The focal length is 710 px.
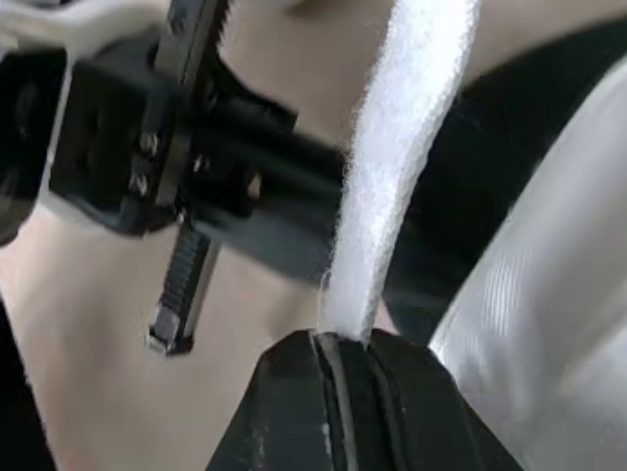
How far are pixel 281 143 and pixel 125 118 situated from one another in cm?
3.7

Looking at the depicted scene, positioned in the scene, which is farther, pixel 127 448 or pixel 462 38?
pixel 127 448

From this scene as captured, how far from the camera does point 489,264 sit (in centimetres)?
12.2

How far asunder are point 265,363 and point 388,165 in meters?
0.03

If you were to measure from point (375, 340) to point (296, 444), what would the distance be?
21 mm

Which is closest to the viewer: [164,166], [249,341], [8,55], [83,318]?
[8,55]

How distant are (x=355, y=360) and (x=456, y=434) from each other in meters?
0.01

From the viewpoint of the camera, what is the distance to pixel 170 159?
0.16 metres

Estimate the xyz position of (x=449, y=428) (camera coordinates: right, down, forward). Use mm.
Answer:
(13, 19, 67)

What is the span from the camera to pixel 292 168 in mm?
164

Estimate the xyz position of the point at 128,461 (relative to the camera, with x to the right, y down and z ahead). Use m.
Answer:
(-0.068, 0.083, 0.248)

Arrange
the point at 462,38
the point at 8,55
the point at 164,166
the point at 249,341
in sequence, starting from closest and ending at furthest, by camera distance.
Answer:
the point at 462,38
the point at 8,55
the point at 164,166
the point at 249,341

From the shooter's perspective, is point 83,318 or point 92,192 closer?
point 92,192

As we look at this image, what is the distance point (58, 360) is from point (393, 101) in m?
0.27

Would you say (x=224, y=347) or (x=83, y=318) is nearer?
(x=224, y=347)

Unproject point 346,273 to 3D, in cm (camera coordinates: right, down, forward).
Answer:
(0.4, 0.5, 8.9)

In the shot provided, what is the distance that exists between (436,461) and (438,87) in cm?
4.0

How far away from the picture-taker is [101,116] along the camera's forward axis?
16.1 centimetres

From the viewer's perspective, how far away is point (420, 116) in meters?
0.08

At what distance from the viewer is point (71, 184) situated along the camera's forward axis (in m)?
0.17

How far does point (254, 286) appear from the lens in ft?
0.73

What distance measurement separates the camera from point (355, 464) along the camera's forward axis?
0.06 meters

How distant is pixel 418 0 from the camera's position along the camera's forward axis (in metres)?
0.08
